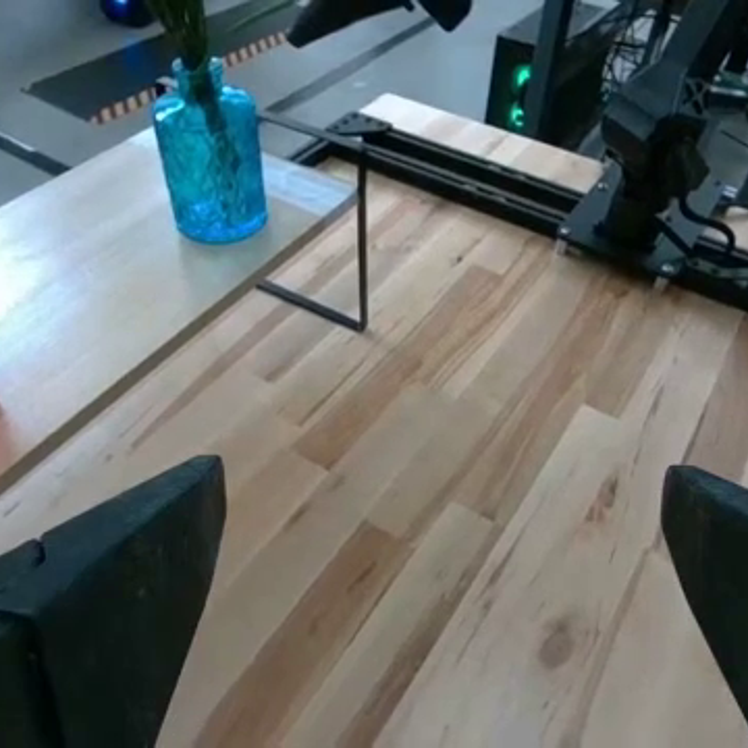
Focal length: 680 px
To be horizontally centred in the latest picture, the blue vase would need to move right.
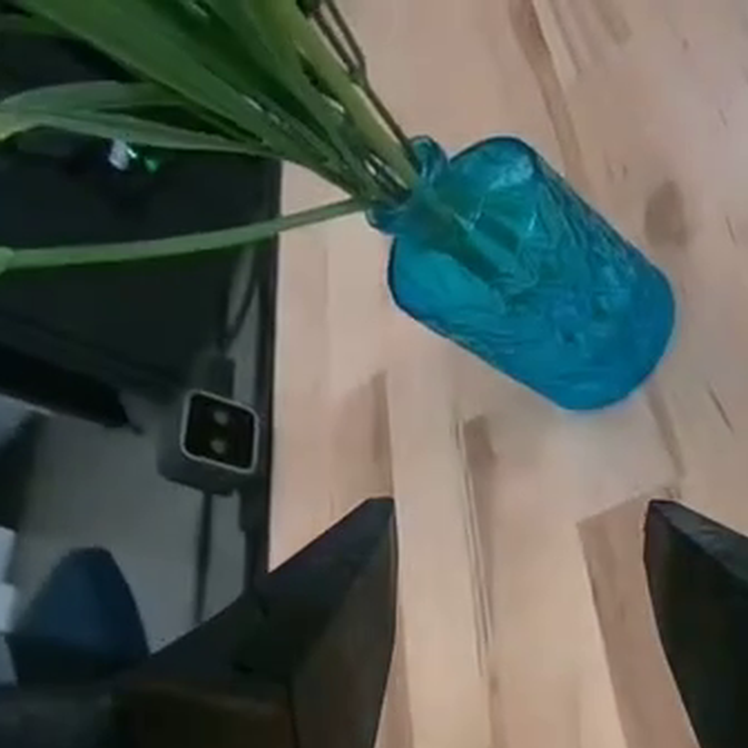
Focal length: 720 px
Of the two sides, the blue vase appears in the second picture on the right.
